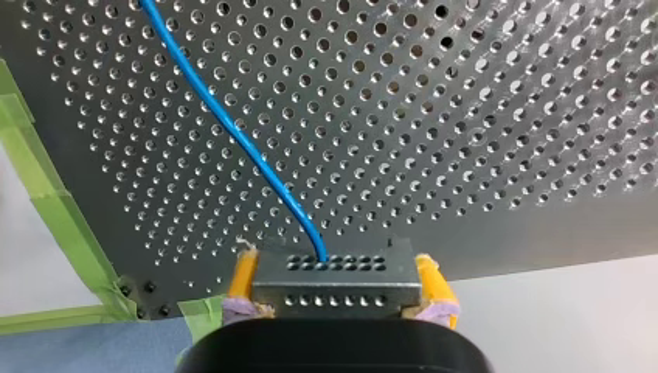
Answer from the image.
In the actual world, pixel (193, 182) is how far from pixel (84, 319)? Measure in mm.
237
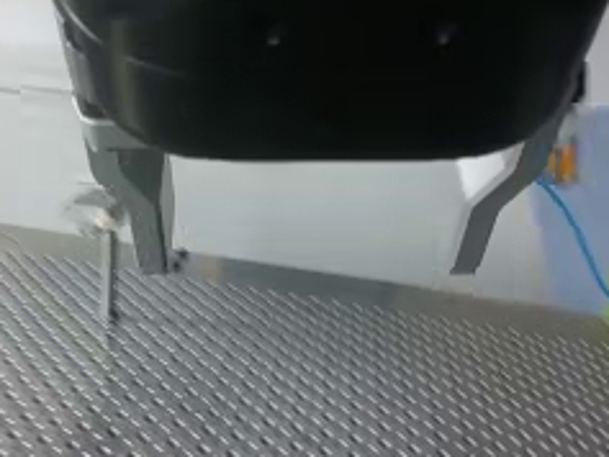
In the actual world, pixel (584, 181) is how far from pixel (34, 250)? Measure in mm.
753
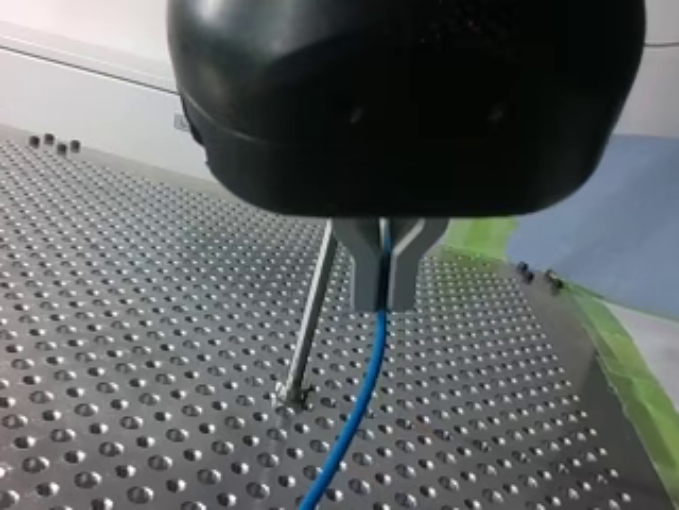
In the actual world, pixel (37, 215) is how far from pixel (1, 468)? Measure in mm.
288
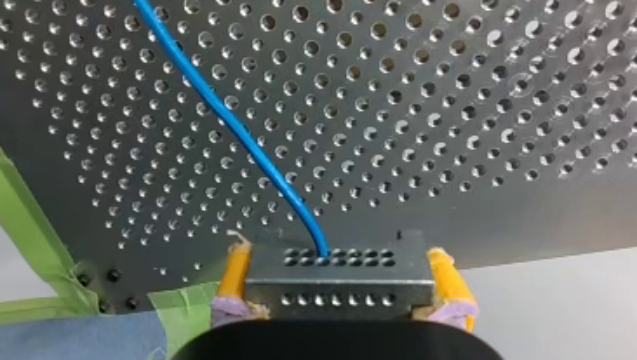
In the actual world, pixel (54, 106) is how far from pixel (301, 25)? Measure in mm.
179
